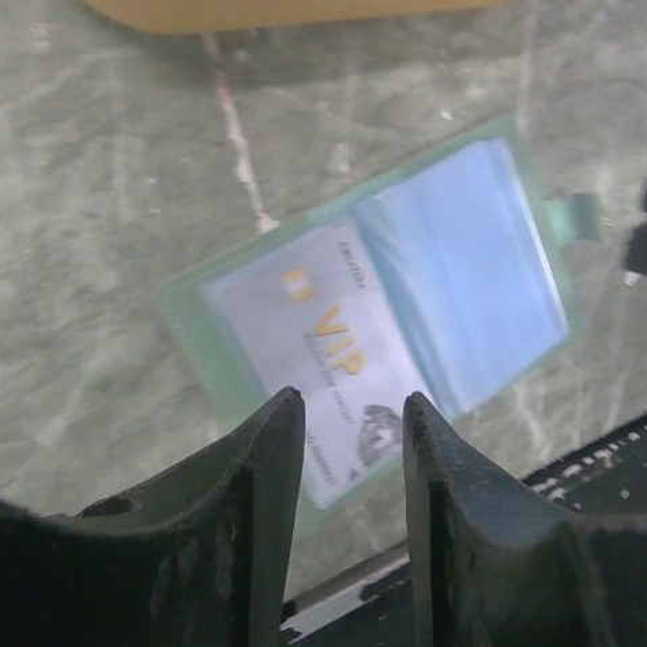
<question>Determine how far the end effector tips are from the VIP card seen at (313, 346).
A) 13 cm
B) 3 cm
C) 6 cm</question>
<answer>C)</answer>
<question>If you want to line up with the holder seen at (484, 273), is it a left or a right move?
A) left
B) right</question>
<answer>B)</answer>
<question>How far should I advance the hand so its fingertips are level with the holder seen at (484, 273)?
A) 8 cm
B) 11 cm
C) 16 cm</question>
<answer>A)</answer>
